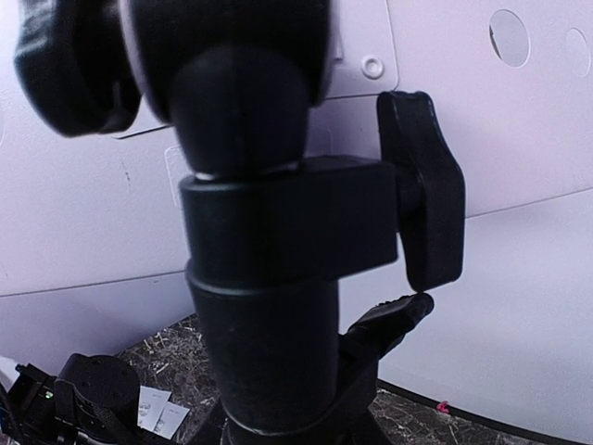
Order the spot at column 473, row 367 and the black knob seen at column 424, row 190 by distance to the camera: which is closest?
The black knob seen at column 424, row 190
